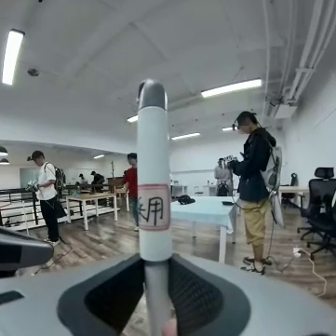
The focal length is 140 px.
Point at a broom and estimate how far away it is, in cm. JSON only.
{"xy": [152, 167], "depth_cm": 9.8}
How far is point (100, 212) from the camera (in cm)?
428.8
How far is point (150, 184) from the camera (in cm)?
9.8
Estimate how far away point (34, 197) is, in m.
2.782
